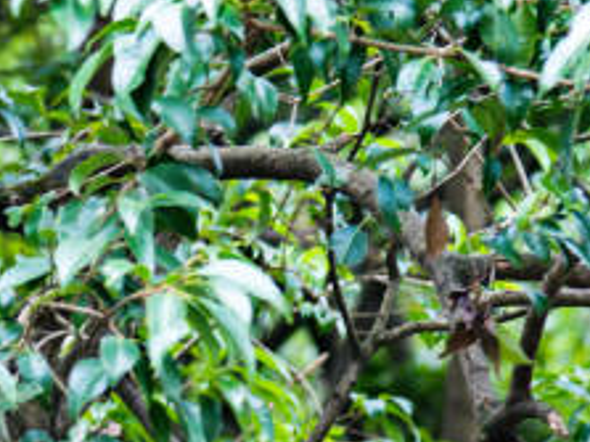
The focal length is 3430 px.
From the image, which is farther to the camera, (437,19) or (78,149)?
(78,149)

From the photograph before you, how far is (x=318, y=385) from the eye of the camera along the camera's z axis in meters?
23.1

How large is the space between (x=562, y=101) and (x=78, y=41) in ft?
4.10

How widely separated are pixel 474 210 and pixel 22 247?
2.52m

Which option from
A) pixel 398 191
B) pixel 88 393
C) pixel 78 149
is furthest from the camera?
pixel 78 149

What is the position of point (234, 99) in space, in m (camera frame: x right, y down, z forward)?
(-0.17, -0.35, 9.81)

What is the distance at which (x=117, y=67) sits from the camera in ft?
20.2

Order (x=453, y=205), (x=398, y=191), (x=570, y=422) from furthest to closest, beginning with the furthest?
(x=453, y=205) → (x=570, y=422) → (x=398, y=191)

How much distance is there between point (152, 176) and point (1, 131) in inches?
417

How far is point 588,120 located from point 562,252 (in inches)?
37.4

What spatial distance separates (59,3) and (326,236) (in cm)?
319

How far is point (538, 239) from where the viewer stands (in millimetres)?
7931

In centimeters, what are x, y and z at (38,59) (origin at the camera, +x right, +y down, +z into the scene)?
(-167, -105, 2235)

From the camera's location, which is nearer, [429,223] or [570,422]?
[429,223]

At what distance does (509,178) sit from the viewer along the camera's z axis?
18699 millimetres

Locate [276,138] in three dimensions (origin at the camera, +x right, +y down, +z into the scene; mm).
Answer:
(-55, -245, 10283)

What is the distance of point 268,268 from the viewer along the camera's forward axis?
11337 mm

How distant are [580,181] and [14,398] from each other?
319 centimetres

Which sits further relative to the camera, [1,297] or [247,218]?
[247,218]

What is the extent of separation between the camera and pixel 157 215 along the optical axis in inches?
261

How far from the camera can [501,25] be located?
6808mm

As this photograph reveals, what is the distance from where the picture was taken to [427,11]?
791 centimetres

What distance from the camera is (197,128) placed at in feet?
21.6
